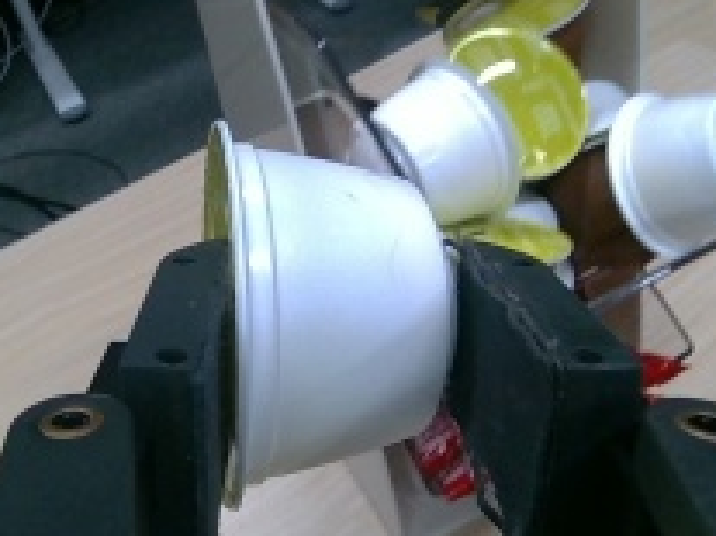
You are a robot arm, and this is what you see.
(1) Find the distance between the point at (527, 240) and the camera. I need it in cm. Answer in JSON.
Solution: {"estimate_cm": 21.6}
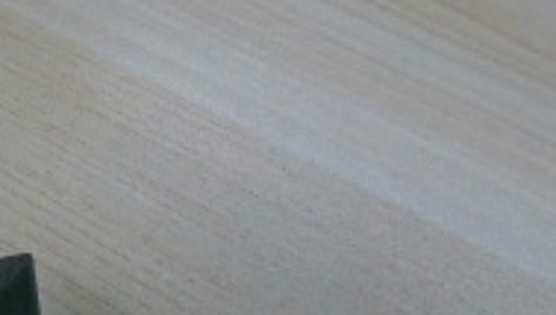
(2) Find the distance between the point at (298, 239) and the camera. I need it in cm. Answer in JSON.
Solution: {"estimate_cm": 10.8}
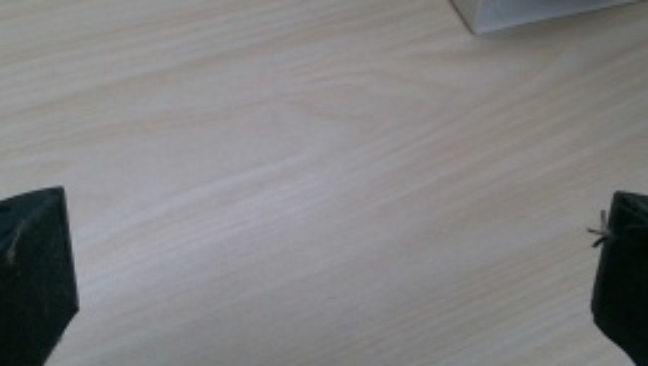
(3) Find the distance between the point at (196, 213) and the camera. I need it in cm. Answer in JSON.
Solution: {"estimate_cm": 18.2}
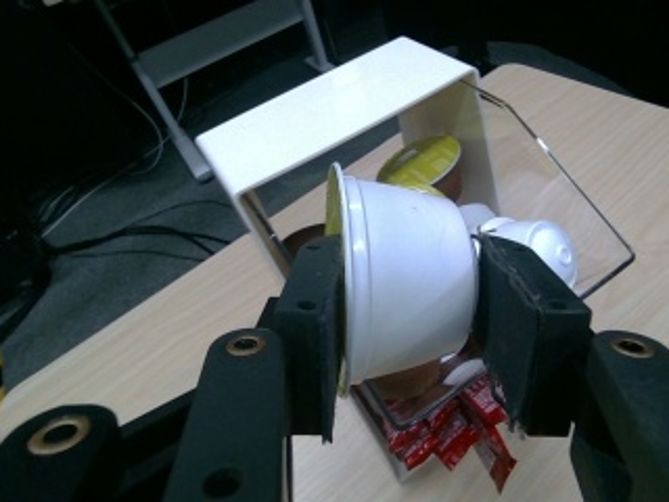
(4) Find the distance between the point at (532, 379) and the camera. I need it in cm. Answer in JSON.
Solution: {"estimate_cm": 7.3}
